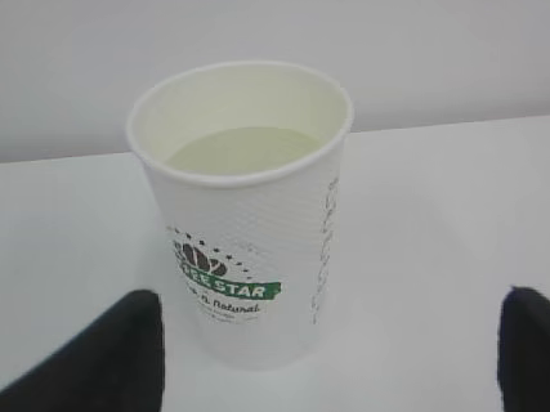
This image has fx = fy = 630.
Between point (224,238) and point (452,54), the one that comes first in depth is point (224,238).
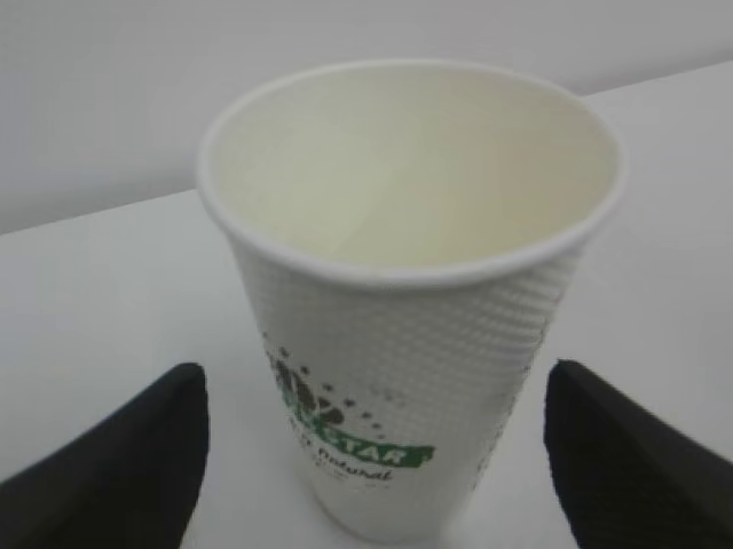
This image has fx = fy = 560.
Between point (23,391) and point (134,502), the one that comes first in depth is point (134,502).
